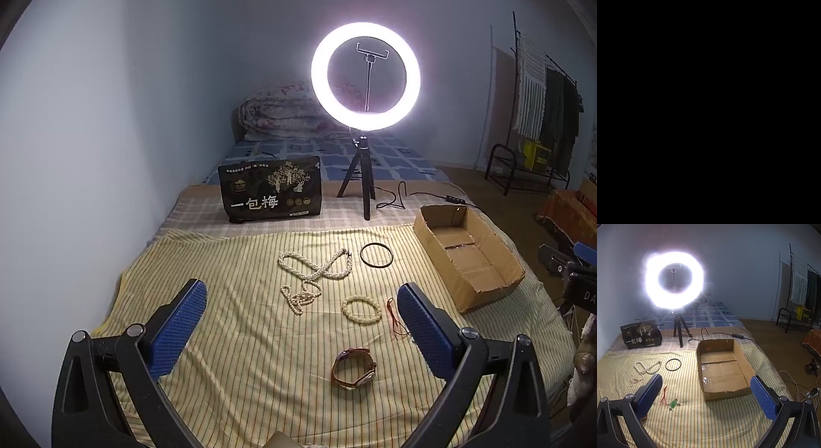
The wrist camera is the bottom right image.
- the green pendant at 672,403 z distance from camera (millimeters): 265
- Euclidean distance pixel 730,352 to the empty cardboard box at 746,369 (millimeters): 139
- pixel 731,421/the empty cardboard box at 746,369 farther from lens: empty cardboard box at 746,369
